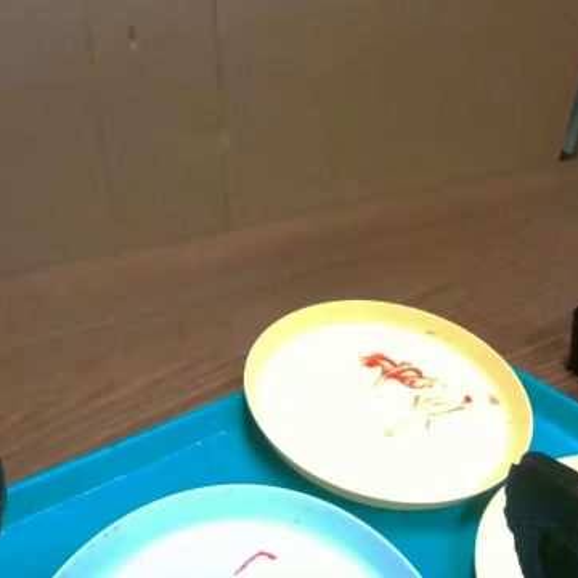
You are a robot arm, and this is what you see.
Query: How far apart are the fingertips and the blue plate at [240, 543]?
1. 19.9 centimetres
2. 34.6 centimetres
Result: 1
